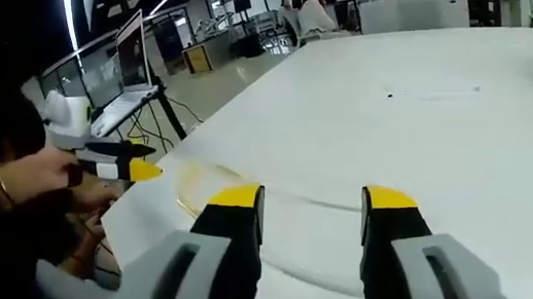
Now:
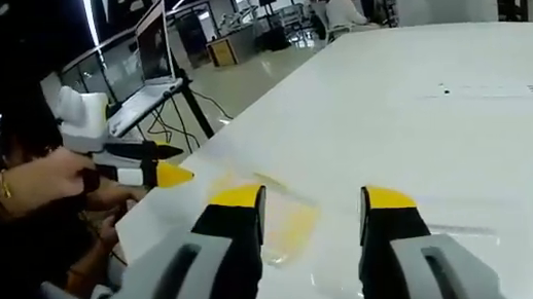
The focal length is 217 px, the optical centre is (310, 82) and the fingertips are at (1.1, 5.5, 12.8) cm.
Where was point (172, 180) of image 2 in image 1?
[143, 174]
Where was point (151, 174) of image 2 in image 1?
[125, 169]
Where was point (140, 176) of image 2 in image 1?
[115, 170]
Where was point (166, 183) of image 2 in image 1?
[138, 177]
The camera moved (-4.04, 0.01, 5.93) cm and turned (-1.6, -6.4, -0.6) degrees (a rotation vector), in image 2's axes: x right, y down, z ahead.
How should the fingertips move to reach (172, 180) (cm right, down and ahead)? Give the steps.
Match in image 1: (143, 174)
Lens distortion: too large to triangulate
Depth by eye: about 19.9 cm
Right of the camera: about -16.3 cm
Down from the camera: about 11.5 cm
From the fingertips = (right, down, depth) - fingertips = (-16.3, 11.5, 19.9) - (1.1, 5.5, 12.8) = (-17.4, 6.0, 7.1) cm
Would the fingertips close on that exact spot? no
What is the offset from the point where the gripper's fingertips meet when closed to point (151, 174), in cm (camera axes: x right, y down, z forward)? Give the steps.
Match in image 1: (125, 169)
Lens distortion: too large to triangulate
Depth by eye: about 18.4 cm
Right of the camera: about -18.3 cm
Down from the camera: about 10.5 cm
From the fingertips = (right, down, depth) - fingertips = (-18.3, 10.5, 18.4) - (1.1, 5.5, 12.8) = (-19.4, 5.0, 5.6) cm
Would the fingertips close on that exact spot? no
